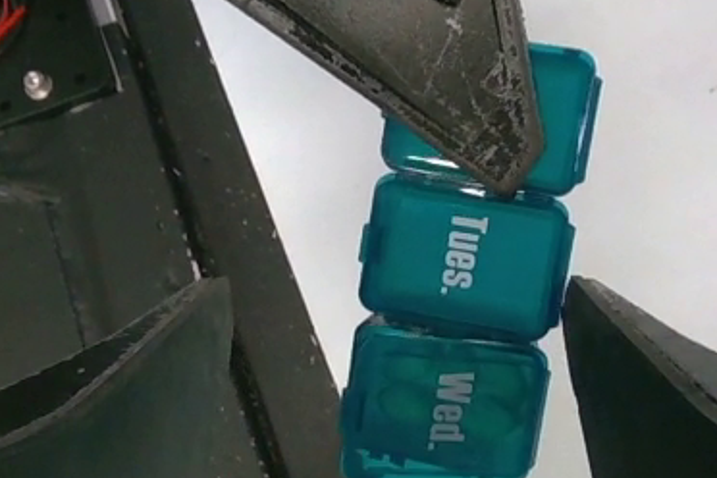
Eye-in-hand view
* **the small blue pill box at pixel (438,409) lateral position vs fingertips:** Right by 8 millimeters
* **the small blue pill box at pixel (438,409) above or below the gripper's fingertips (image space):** Below
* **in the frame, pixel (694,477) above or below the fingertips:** Below
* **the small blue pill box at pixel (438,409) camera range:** 143 millimeters
